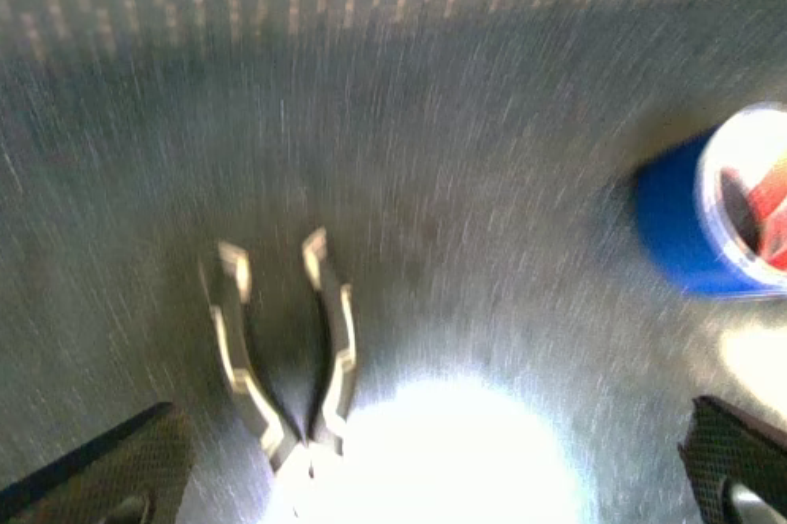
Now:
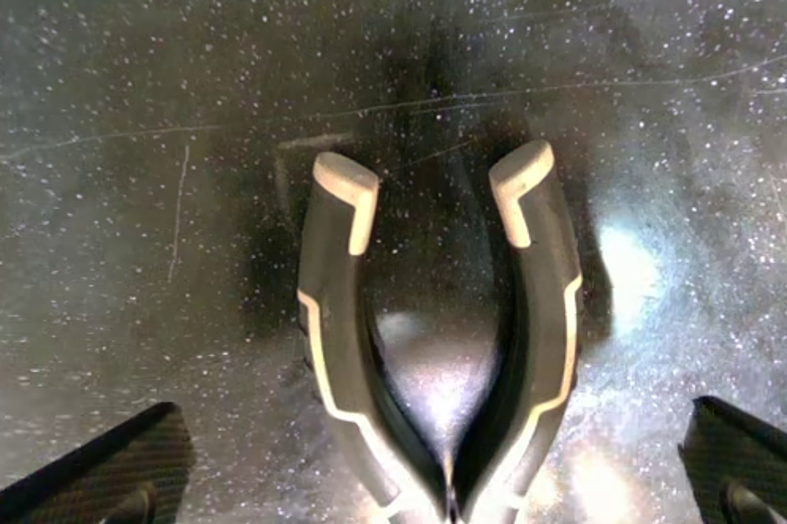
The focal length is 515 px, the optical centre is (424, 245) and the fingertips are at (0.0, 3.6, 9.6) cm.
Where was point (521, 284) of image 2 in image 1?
[323, 304]
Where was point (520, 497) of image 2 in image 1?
[342, 419]
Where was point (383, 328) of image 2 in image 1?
[259, 348]
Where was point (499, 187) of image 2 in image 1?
[304, 250]
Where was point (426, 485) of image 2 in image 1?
[289, 428]
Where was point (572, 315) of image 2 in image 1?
[347, 307]
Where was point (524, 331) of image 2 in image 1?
[328, 328]
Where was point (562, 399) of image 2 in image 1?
[351, 355]
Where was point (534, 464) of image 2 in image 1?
[345, 396]
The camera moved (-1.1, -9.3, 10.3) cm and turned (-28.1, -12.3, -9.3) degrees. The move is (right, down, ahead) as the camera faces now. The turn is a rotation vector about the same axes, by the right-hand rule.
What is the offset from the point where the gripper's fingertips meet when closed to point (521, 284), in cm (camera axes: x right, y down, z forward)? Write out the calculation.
Same point in image 1: (323, 304)
Lens distortion: small
With the camera's turn undone = (323, 304) rotated by (28.1, 12.3, 9.3) degrees = (447, 34)
Parallax in y = 34 - 284 = -250 px
Pixels from centre = 34 - 245 = -211 px
Depth = (focal length * move down - pixels from centre * move ahead) / parallax = (515 * (-9.3) - (-211) * 10.3) / (-250) = (-4789.5 - (-2173.3)) / (-250) = -2616.2 / (-250) = 10.5 cm
Right of the camera = (x - centre x) * depth / focal length = (521 - 424) * 10.5 / 515 = 2.0 cm
Down from the camera = (y - centre y) * depth / focal length = (284 - 245) * 10.5 / 515 = 0.8 cm
From the fingertips = (right, down, depth) - fingertips = (2.0, 0.8, 10.5) - (0.0, 3.6, 9.6) = (2.0, -2.8, 0.9) cm
Between the fingers? no
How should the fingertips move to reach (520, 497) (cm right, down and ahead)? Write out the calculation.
Same point in image 1: (342, 419)
Lens distortion: small
With the camera's turn undone = (342, 419) rotated by (28.1, 12.3, 9.3) degrees = (451, 153)
Parallax in y = 153 - 497 = -344 px
Pixels from centre = 153 - 245 = -92 px
Depth = (focal length * move down - pixels from centre * move ahead) / parallax = (515 * (-9.3) - (-92) * 10.3) / (-344) = (-4789.5 - (-947.6)) / (-344) = -3841.9 / (-344) = 11.2 cm
Right of the camera = (x - centre x) * depth / focal length = (520 - 424) * 11.2 / 515 = 2.1 cm
Down from the camera = (y - centre y) * depth / focal length = (497 - 245) * 11.2 / 515 = 5.5 cm
From the fingertips = (right, down, depth) - fingertips = (2.1, 5.5, 11.2) - (0.0, 3.6, 9.6) = (2.1, 1.9, 1.6) cm
Between the fingers? no
